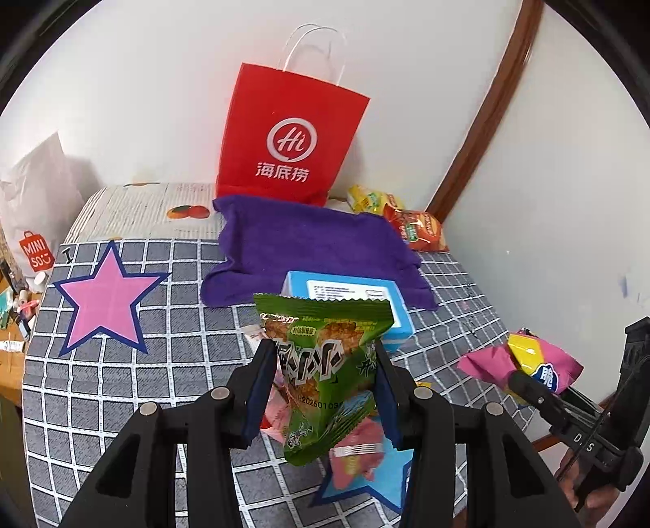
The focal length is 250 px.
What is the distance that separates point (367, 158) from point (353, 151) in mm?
48

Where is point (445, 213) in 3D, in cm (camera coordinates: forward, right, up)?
(76.9, 43.5, 24.1)

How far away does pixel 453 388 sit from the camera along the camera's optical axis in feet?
1.037

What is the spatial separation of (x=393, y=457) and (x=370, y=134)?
25.22 inches

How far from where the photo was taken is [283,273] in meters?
0.366

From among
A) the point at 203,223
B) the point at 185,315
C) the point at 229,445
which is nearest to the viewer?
the point at 229,445

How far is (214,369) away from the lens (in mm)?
237

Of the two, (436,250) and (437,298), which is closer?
(437,298)

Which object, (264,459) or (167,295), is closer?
(264,459)

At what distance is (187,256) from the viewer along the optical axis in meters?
0.325

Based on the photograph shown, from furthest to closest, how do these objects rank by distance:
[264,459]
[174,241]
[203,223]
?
[203,223] > [174,241] > [264,459]

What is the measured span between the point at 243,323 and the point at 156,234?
0.213 m

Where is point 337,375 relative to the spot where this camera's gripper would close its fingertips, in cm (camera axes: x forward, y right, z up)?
(-4.4, 0.6, 0.1)

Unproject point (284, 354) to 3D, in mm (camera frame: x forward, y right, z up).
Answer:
(103, -16, -31)

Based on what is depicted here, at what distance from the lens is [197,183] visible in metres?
0.470

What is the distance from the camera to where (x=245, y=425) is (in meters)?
0.065

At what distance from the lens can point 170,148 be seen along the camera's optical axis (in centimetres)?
38.9

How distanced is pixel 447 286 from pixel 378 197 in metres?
0.268

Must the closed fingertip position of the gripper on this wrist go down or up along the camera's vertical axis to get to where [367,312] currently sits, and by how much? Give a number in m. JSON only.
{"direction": "up", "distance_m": 0.023}

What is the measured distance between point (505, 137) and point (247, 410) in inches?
34.77

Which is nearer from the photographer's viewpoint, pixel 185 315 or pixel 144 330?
pixel 144 330

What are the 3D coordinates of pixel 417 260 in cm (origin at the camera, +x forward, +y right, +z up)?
(45.0, 18.3, 4.0)

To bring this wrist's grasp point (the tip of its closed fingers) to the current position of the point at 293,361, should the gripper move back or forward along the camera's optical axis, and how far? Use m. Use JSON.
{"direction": "back", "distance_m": 0.031}

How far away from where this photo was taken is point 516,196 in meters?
0.529

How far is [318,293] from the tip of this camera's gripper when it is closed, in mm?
155

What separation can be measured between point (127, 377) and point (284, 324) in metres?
0.218

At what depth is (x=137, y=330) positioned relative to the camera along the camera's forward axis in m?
0.228
